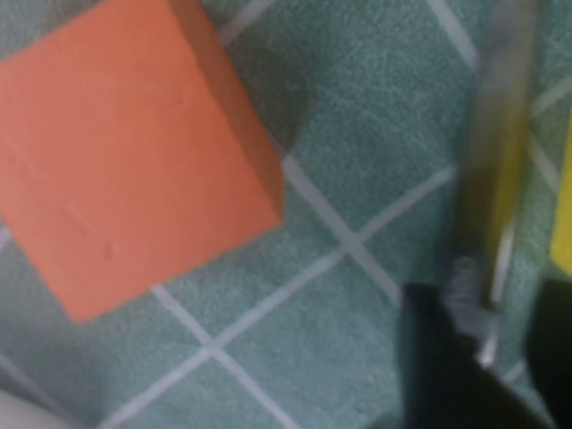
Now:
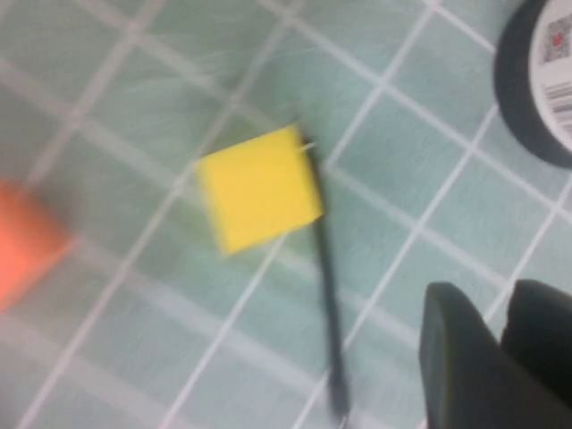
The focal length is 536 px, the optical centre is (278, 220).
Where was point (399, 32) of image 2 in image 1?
out of view
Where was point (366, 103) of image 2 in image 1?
out of view
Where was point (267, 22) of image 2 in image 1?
out of view
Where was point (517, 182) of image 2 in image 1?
out of view
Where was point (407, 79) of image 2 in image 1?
out of view
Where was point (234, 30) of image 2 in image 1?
out of view
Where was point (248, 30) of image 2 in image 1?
out of view
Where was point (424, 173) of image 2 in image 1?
out of view
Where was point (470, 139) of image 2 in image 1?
out of view
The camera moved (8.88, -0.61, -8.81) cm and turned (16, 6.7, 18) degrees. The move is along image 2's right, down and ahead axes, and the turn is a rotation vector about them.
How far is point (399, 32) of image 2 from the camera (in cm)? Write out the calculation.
Match in image 1: out of view, so can't triangulate
Depth by eye ≈ 25.5 cm
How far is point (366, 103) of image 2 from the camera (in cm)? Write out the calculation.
Match in image 1: out of view, so can't triangulate
Depth by eye ≈ 24.9 cm
